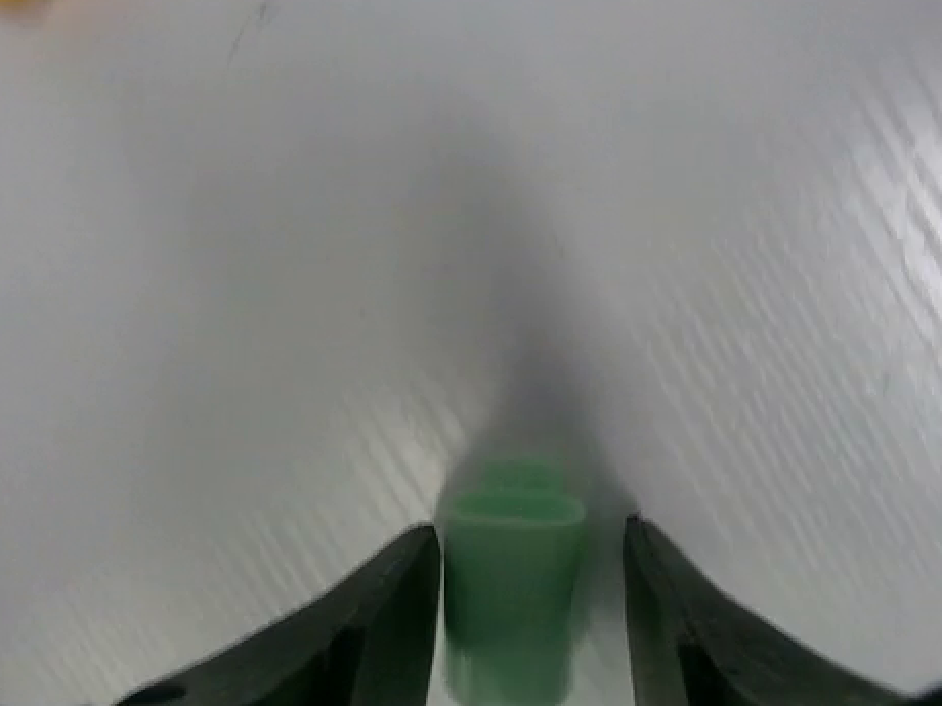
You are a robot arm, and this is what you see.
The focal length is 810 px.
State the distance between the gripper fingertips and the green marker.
0.6 inches.
